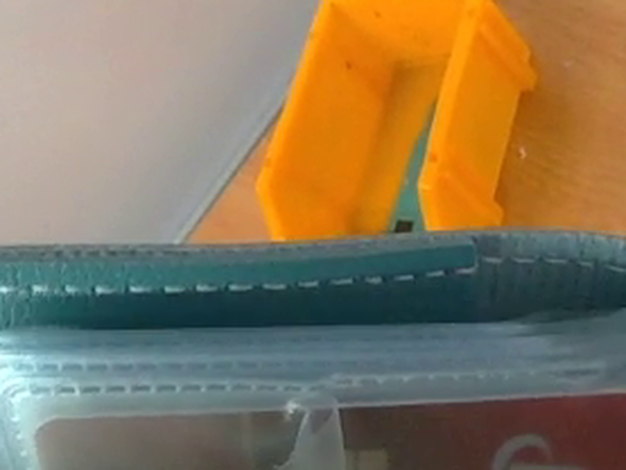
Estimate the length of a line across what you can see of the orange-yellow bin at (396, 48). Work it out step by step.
Physical span: about 13.9 cm
Edge pixels: (286, 107), (523, 92)
Span in pixels = sqrt((523 - 286)^2 + (107 - 92)^2) = 237 px
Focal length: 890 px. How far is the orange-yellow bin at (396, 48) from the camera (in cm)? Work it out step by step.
Distance from the camera = focal length * physical span / span in pixels = 890 * 13.9 / 237 = 52.2 cm
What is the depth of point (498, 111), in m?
0.503
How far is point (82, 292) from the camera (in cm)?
7.8
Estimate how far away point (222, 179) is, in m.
0.730
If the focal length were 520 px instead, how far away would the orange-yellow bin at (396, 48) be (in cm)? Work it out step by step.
Distance from the camera = focal length * physical span / span in pixels = 520 * 13.9 / 237 = 30.5 cm
